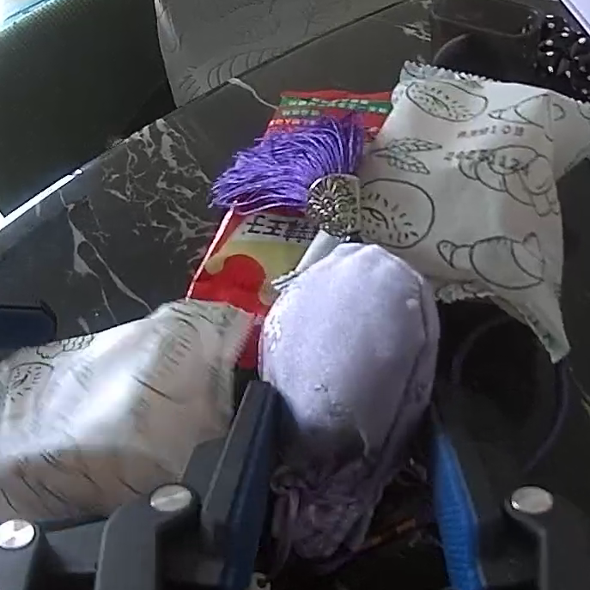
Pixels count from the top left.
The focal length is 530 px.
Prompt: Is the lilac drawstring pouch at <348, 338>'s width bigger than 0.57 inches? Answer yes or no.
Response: Yes

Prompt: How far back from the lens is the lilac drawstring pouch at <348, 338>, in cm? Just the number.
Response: 11.1

